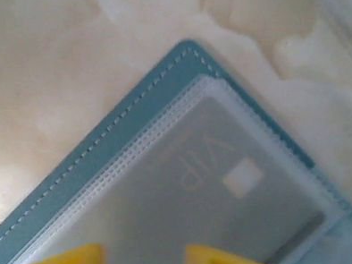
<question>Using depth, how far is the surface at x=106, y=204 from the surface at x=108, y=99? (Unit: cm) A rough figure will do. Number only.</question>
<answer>3</answer>
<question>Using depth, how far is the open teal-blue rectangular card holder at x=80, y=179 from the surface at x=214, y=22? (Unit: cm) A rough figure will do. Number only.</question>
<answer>7</answer>
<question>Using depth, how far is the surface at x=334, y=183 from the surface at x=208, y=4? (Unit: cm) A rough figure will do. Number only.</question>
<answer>7</answer>
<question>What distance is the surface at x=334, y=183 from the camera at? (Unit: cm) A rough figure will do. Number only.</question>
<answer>12</answer>
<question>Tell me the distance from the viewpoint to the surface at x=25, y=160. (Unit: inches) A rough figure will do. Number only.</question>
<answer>4</answer>
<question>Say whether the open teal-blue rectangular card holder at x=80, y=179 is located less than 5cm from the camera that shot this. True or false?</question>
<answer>False</answer>
